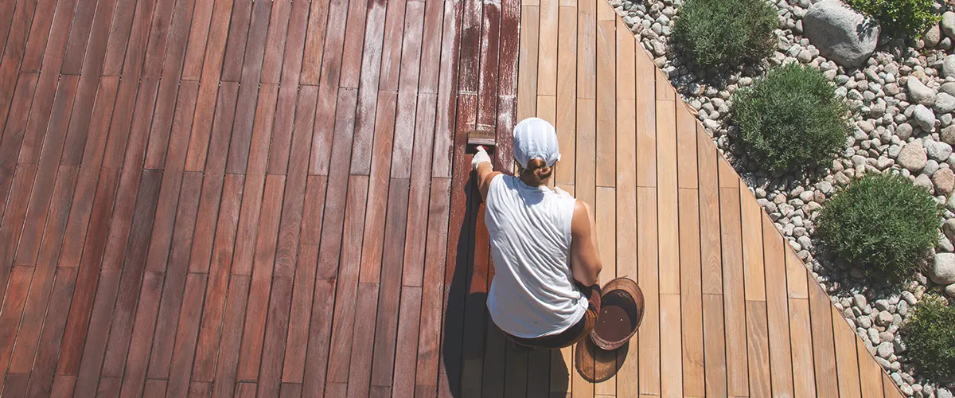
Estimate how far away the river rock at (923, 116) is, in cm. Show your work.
Edges: (924, 105), (924, 131)
Physical size ≈ 14.9 cm
Size in pixels = 131 - 105 = 26 px
Focal length ≈ 670 px
Distance = focal length · physical size / size in pixels = 670 · 14.9 / 26 = 384.0 cm
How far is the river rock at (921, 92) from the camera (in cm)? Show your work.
Edges: (906, 82), (934, 102)
Physical size ≈ 20.2 cm
Size in pixels = √((934 - 906)² + (102 - 82)²) = 34 px
Distance = focal length · physical size / size in pixels = 670 · 20.2 / 34 = 398.1 cm
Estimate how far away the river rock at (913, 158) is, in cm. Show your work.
Edges: (915, 140), (915, 172)
Physical size ≈ 18.3 cm
Size in pixels = 172 - 140 = 32 px
Distance = focal length · physical size / size in pixels = 670 · 18.3 / 32 = 383.2 cm
